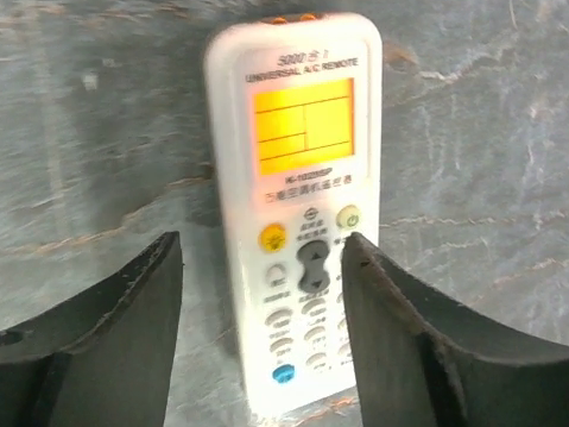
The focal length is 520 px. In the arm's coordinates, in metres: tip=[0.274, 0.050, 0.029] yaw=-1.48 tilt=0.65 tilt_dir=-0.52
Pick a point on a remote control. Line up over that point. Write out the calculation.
Remote control: pixel (294, 66)
Going straight down, the gripper lands at: (262, 241)
Error right in the image ≈ 0.009 m
Error up in the image ≈ 0.050 m
Image right, in the arm's axes = (cos(yaw), sin(yaw)) = (cos(-1.48), sin(-1.48)) = (0.091, -0.996)
Image up, in the arm's axes = (-sin(yaw), cos(yaw)) = (0.996, 0.091)
Move = error right · image right + error up · image up = 0.009 · (0.091, -0.996) + 0.050 · (0.996, 0.091) = (0.051, -0.004) m
Target = tip + move = (0.274, 0.050) + (0.051, -0.004) = (0.325, 0.046) m
Distance to move = √(0.051² + (-0.004)²) = 0.051 m
Already lined up (within 0.02 m)? 0.051 ≥ 0.02, so no
